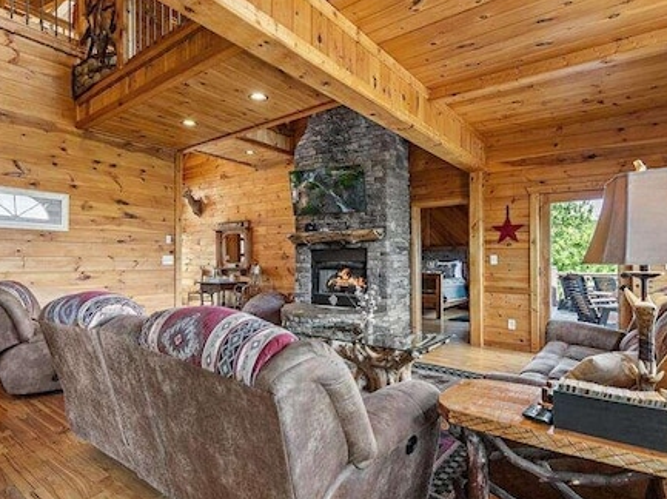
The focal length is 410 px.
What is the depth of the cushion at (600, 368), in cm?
141.3
